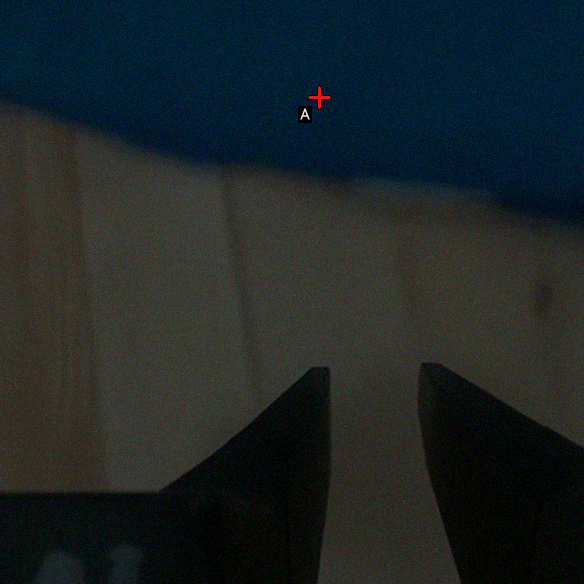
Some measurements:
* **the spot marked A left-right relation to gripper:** left
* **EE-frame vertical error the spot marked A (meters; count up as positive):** +0.058
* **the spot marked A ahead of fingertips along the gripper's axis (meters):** 0.060
